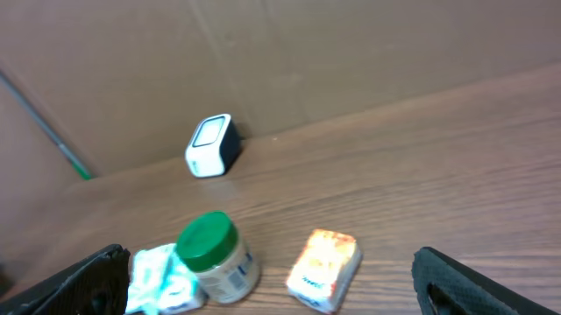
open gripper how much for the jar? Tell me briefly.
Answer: The jar: about 5.9cm.
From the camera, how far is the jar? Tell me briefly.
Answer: Somewhere near 27.8cm.
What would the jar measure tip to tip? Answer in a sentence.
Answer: I make the jar about 10.1cm.
